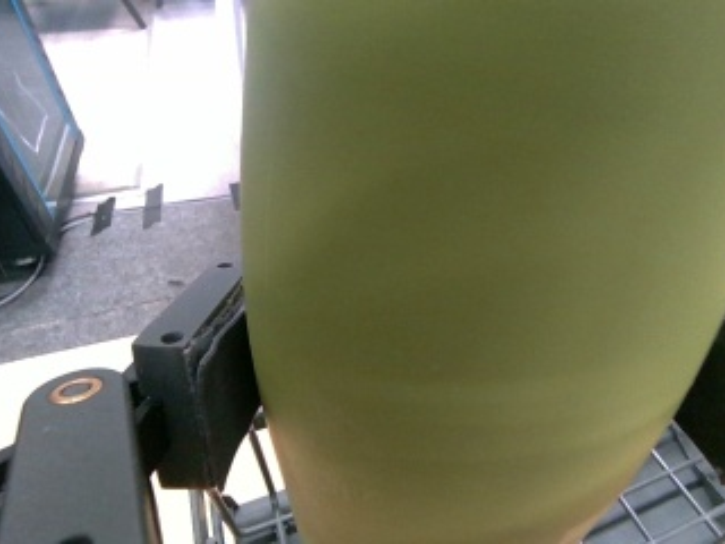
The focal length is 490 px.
<question>does pixel (161, 357) sit closer to the lens than pixel (415, 191) does</question>
<answer>no</answer>
<question>distance from camera to the bottle located at (508, 261)? Answer in cm. Roughly is fine. Leave out the unit.</question>
<answer>5</answer>
<question>Judging by depth only, is pixel (655, 51) nearer to the viewer than pixel (205, 352)?</question>
<answer>yes</answer>
<question>Give the depth of pixel (408, 173) relative to the camera. Answer in cm. Roughly is fine. Leave out the unit.</question>
<answer>5</answer>
<question>Is it pixel (128, 69) or pixel (433, 180) that's closer to the camera?</question>
<answer>pixel (433, 180)</answer>
<question>What's the spatial distance between pixel (205, 352) and pixel (408, 173)? Answer in cm. Roughly is fine. Leave out the unit.</question>
<answer>4</answer>
<question>how far is it pixel (161, 357) to pixel (415, 191)
Answer in cm. Roughly is fine. Leave out the unit.</question>
<answer>4</answer>
<question>Report the point-to-point distance between the bottle located at (508, 261) and pixel (128, 69). Answer in cm. Roughly is fine. Leave out the unit.</question>
<answer>259</answer>
